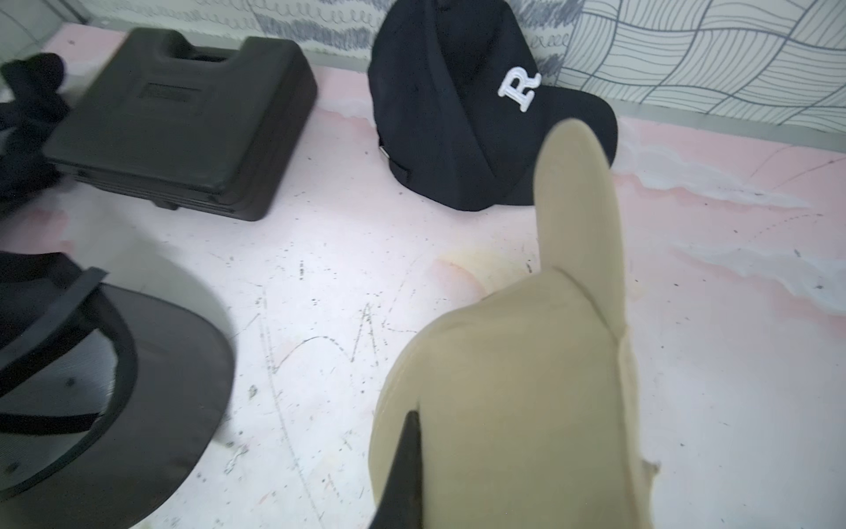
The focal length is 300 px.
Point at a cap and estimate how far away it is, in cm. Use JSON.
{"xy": [439, 96], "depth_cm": 24.8}
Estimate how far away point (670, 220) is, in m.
0.28
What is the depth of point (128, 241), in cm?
33.3
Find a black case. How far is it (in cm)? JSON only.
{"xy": [180, 131], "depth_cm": 29.3}
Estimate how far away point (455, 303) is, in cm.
27.4
